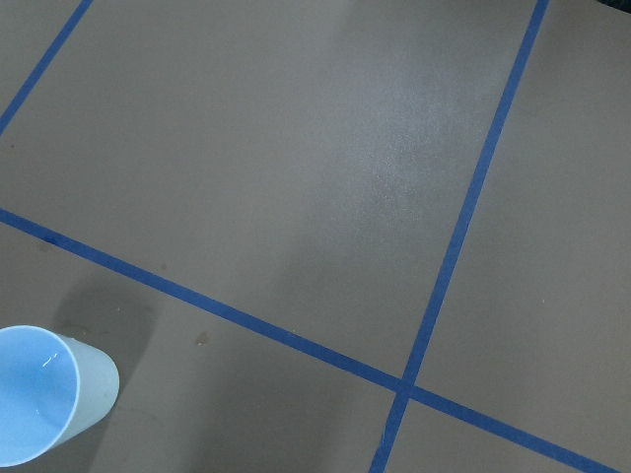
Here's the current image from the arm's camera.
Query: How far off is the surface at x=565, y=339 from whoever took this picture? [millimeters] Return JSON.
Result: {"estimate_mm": 345}
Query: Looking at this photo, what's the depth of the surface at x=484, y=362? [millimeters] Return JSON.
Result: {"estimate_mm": 341}
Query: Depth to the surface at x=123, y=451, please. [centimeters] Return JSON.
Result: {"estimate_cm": 32.5}
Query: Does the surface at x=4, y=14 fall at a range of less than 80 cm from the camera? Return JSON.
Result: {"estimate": true}
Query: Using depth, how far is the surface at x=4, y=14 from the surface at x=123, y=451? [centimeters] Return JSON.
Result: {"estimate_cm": 40.7}
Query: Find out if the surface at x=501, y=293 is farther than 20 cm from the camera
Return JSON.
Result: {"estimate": true}
